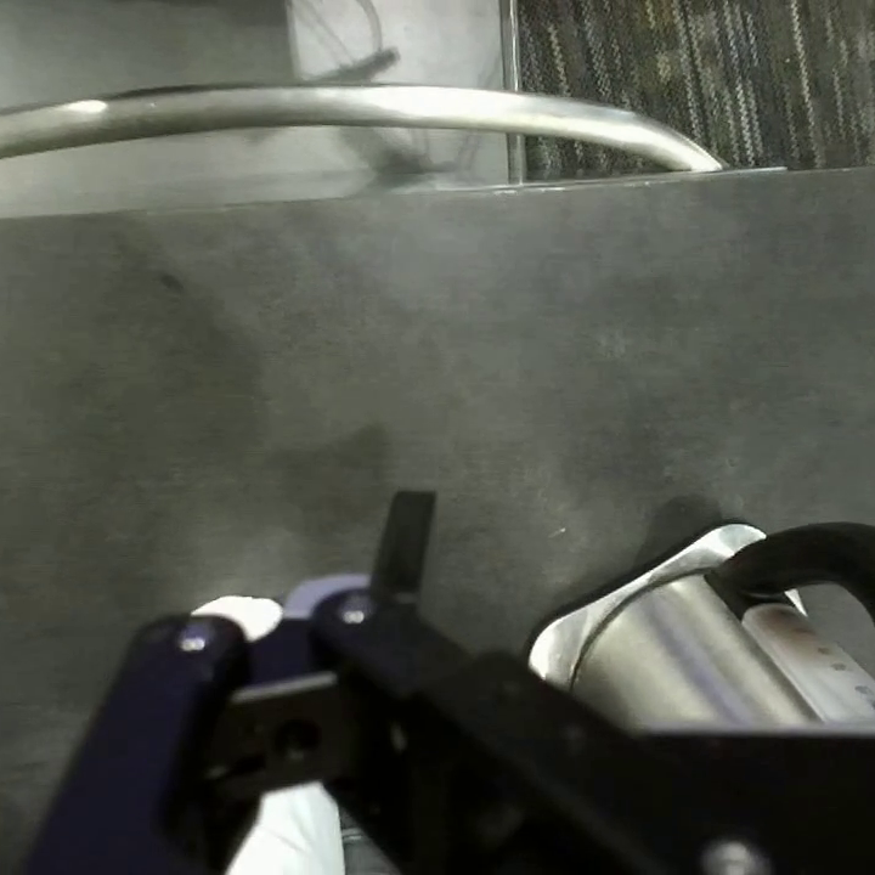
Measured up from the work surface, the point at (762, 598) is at 6.5 centimetres.
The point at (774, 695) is 12.3 centimetres above the work surface.
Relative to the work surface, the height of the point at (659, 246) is 0.0 centimetres.
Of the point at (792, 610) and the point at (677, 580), the point at (792, 610) is higher.
